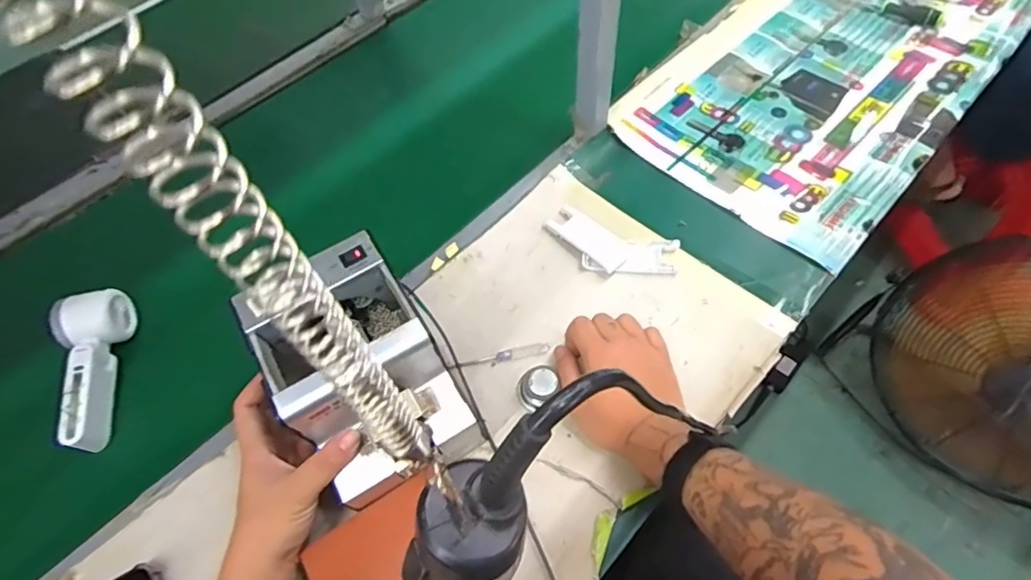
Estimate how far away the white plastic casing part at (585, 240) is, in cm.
60.9
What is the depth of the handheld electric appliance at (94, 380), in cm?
55.8
